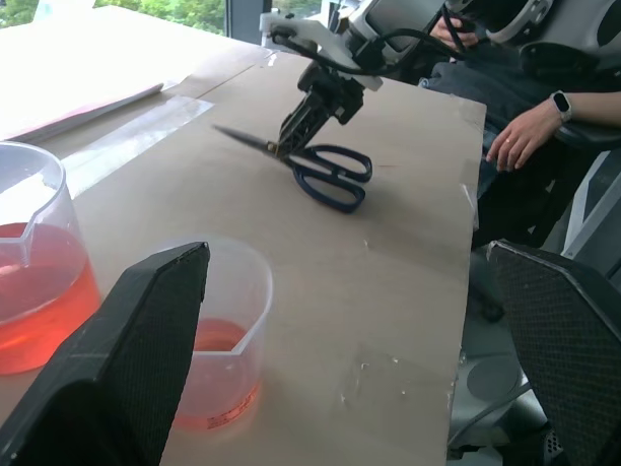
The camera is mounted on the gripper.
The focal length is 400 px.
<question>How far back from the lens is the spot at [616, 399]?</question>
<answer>Close to 6.1 centimetres.</answer>
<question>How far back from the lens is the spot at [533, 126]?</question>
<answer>Close to 74.0 centimetres.</answer>
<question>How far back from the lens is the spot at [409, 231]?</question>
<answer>Close to 37.4 centimetres.</answer>
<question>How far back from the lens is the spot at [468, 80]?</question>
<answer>Close to 89.0 centimetres.</answer>
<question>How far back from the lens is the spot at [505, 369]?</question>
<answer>Close to 41.1 centimetres.</answer>
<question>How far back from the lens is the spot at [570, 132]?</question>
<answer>Close to 75.0 centimetres.</answer>
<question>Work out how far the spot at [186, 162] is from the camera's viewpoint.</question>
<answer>41.4 centimetres.</answer>
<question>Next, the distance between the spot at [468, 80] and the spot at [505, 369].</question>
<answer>Estimated: 69.2 centimetres.</answer>
